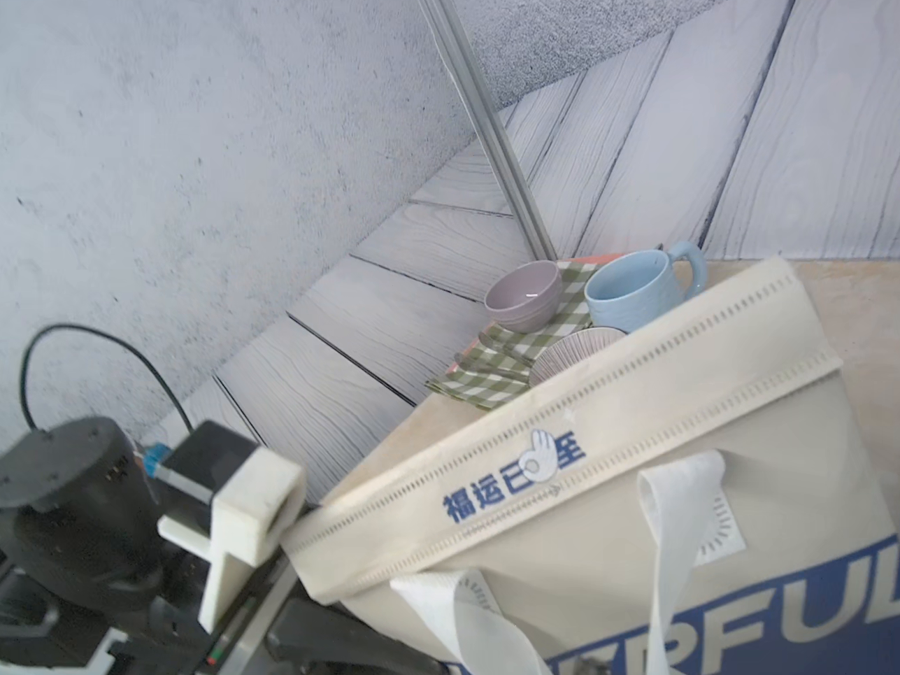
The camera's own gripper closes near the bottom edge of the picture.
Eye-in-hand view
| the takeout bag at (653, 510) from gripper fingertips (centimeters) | 8.7 |
